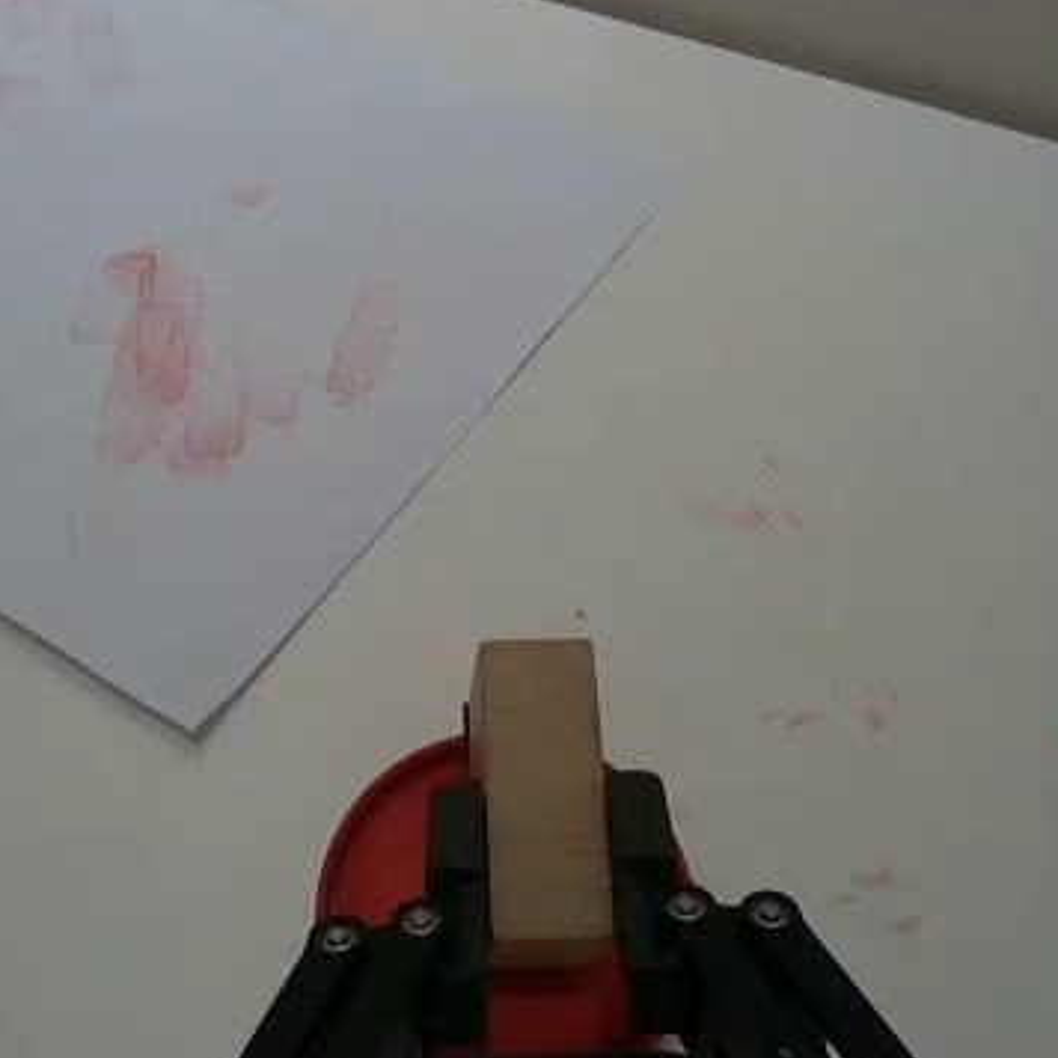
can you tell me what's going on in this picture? a black gripper is holding a wooden block over a round red object on a white table, with a sheet of paper covered in faint smudges off to the left.
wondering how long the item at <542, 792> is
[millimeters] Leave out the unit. 46
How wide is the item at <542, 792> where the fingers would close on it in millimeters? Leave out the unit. 17
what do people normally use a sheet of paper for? writing, drawing or printing on
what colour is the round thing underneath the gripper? red
